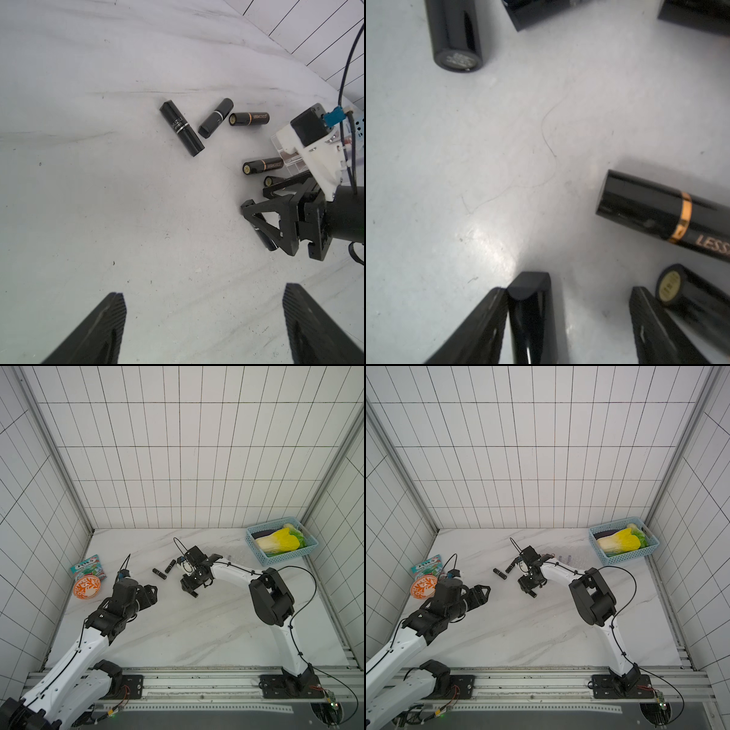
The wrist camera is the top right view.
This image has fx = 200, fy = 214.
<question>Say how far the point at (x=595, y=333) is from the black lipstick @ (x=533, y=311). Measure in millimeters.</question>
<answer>Roughly 37 mm in a straight line.</answer>
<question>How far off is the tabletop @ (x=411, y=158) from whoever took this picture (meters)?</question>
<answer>The tabletop @ (x=411, y=158) sits about 0.116 m away.</answer>
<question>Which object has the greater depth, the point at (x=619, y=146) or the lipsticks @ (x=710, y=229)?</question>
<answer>The more distant is the point at (x=619, y=146).</answer>
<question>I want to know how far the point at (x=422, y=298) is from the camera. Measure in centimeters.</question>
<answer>Estimated at 12.1 cm.</answer>
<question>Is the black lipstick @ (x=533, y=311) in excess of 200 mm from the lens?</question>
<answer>No</answer>
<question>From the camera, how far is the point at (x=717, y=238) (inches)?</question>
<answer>Depth: 2.6 in.</answer>
